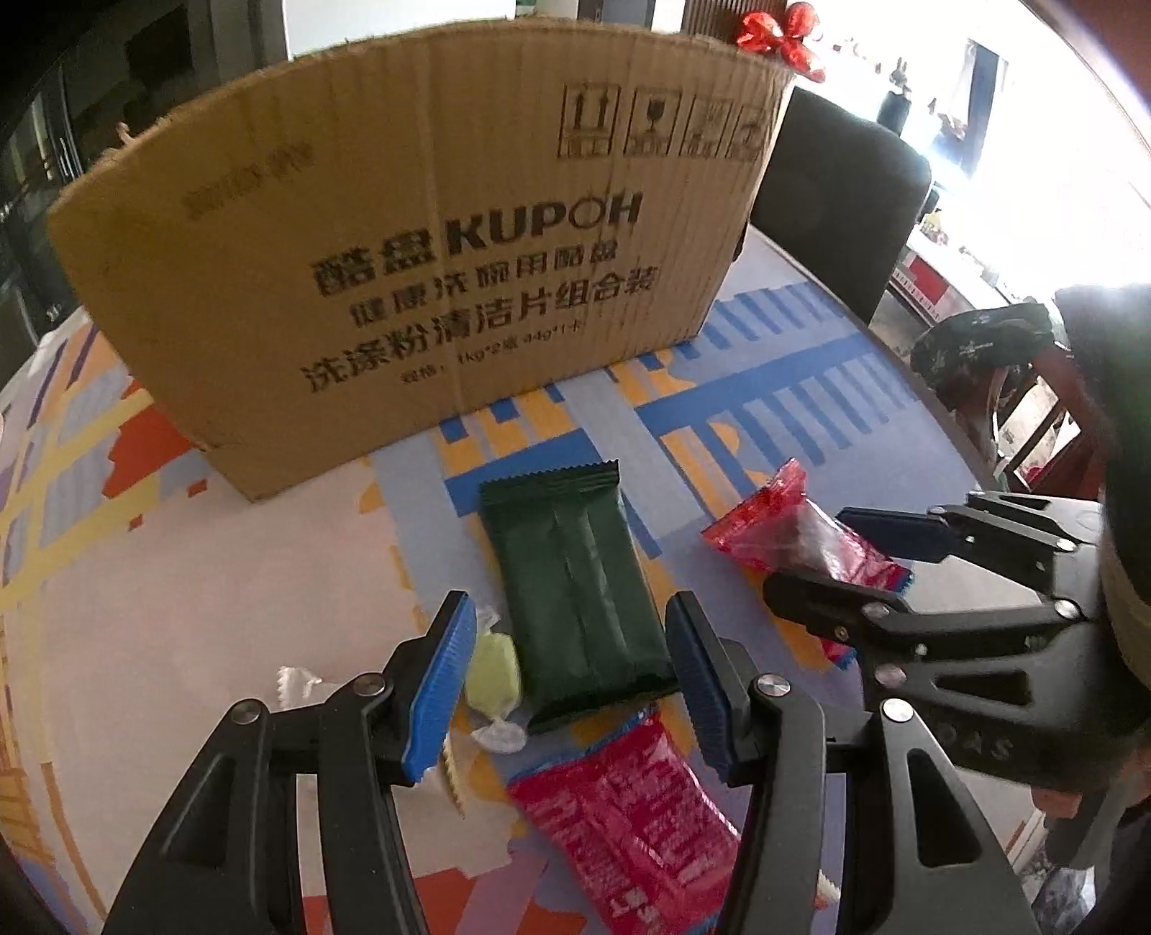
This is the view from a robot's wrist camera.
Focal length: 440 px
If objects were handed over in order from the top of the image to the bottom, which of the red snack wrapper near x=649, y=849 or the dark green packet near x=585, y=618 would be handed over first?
The dark green packet.

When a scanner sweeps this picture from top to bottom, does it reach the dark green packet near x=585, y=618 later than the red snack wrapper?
No.

